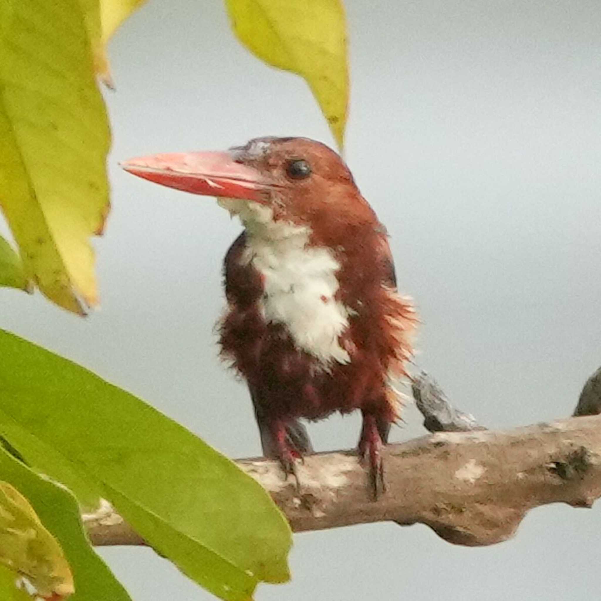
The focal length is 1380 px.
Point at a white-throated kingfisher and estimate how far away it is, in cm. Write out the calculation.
Location: (302, 289)
Edges: (249, 142), (377, 493)
Size in pixels = sqrt((377 - 249)^2 + (493 - 142)^2) = 374 px
Physical size ≈ 14.5 cm
Distance = focal length * physical size / size in pixels = 1380 * 14.5 / 374 = 53.5 cm
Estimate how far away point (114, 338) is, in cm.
71.0
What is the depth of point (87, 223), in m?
0.324
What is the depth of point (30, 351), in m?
0.349
